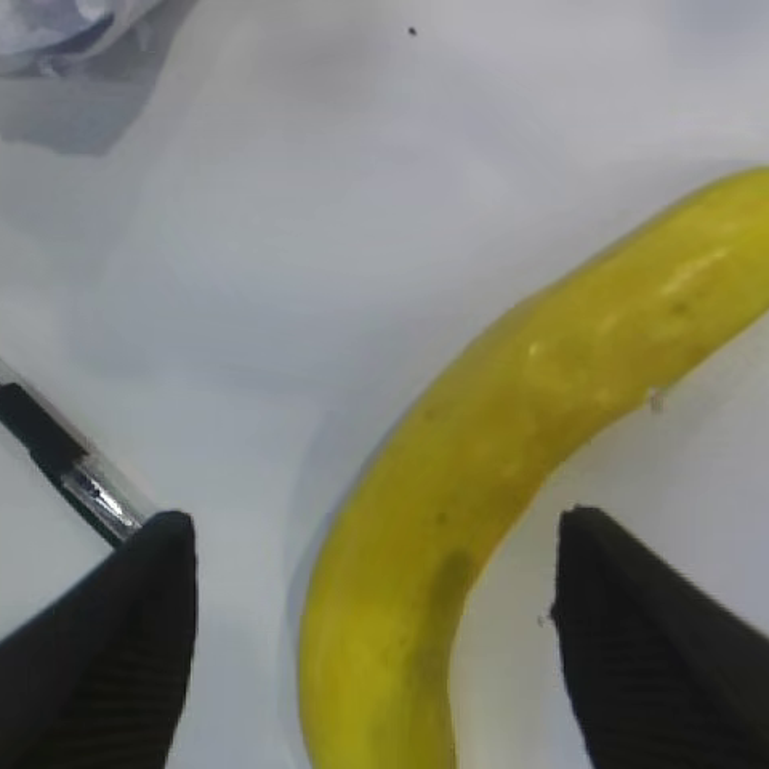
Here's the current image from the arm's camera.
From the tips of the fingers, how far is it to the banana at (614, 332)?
7.9 cm
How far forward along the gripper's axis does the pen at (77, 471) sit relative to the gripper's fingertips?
8.5 cm
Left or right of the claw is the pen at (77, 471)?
left
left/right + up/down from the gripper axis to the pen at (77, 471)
7.9 cm to the left, 3.2 cm down
